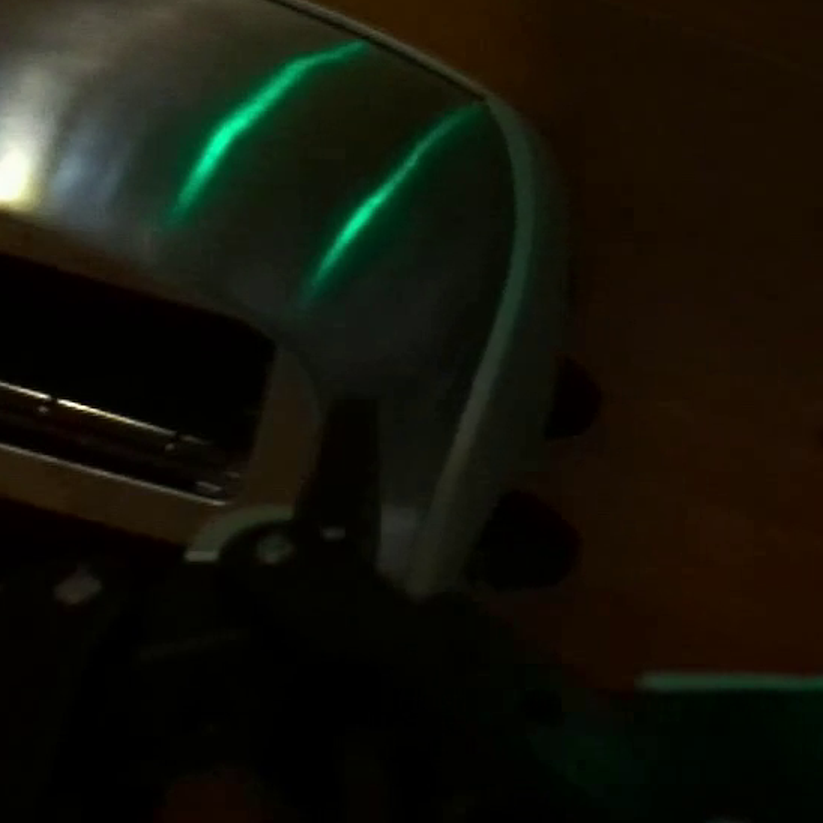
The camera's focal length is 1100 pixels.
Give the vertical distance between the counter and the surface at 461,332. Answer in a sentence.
It's 15.2 centimeters up.
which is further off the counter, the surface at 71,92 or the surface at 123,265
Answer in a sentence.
It's the surface at 123,265.
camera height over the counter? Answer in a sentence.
It's 36.5 centimeters up.
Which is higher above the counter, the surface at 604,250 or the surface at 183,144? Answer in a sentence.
The surface at 183,144 is higher.
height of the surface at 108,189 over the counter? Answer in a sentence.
It's 17.2 centimeters up.
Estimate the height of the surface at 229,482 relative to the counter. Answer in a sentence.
It's 16.8 centimeters up.
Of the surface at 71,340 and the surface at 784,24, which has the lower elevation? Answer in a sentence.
It's the surface at 784,24.
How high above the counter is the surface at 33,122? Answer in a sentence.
Its height is 16.4 centimeters.
